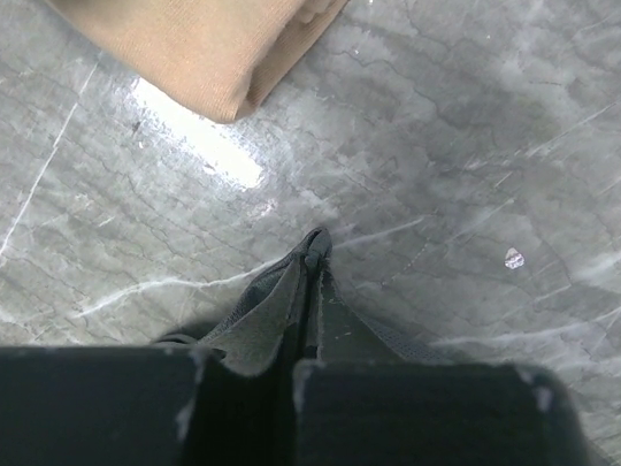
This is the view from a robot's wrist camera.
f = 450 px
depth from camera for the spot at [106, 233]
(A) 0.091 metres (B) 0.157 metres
(B) 0.157 metres
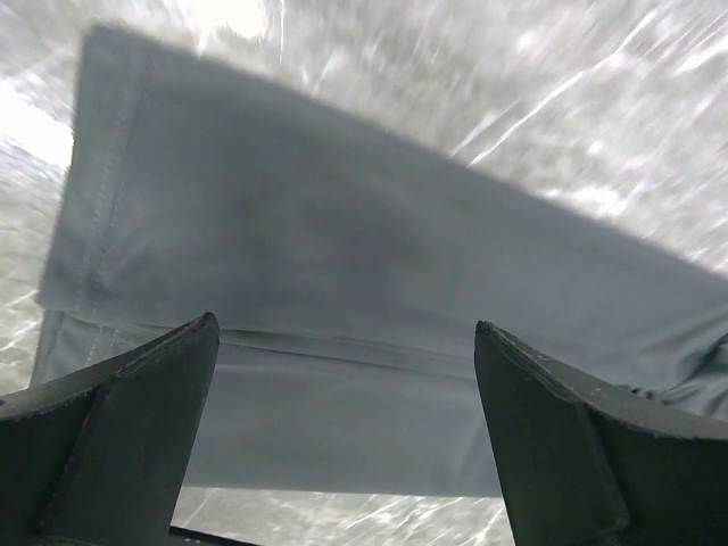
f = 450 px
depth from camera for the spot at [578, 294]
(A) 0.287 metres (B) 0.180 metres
(A) 0.287 metres
